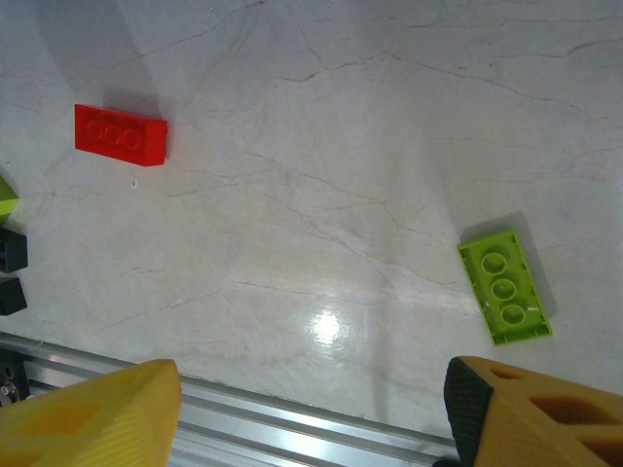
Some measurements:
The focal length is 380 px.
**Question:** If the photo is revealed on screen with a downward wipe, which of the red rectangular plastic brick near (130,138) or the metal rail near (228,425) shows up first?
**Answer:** the red rectangular plastic brick

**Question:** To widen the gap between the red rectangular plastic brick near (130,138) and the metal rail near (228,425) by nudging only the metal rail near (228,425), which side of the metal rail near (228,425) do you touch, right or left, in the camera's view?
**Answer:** left

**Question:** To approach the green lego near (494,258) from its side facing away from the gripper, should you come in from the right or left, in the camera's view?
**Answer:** right

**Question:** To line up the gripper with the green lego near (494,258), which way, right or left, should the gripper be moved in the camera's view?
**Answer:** right

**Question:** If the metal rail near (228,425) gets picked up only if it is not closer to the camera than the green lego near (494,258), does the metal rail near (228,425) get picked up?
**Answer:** yes

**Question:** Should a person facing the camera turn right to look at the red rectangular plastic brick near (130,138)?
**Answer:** yes

